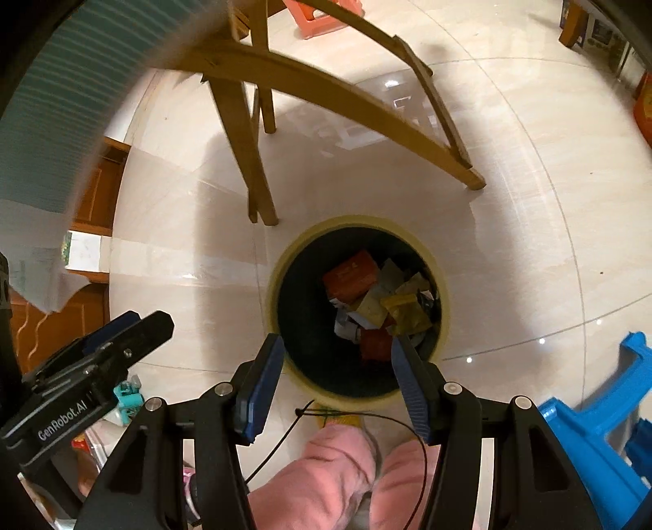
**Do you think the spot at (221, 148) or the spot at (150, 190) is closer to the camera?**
the spot at (221, 148)

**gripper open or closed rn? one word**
Open

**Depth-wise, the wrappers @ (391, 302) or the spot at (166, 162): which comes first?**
the wrappers @ (391, 302)

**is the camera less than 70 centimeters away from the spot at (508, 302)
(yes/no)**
yes

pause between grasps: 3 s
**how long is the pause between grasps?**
3 seconds

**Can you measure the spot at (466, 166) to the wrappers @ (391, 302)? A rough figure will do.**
roughly 25 centimeters

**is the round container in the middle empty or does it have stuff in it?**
It has stuff in it

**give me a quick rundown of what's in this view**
The camera looks down at a shiny cream tiled floor, with black gripper fingers reaching in from the bottom. A round container with a yellowish rim and dark inside sits in the middle, holding a pile of small red, gold and silvery items. There's a wooden chair above it, someone in pink fuzzy pants at the bottom, and a blue plastic object on the right.

